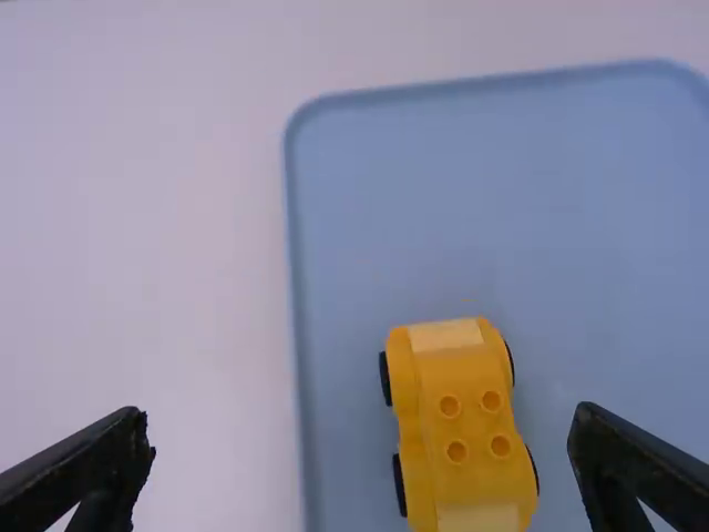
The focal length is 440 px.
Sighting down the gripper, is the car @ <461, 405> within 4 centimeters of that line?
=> No.
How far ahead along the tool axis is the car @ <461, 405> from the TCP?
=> About 5.9 centimeters.
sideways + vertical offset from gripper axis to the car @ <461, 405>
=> 4.0 centimeters right / 4.8 centimeters down.
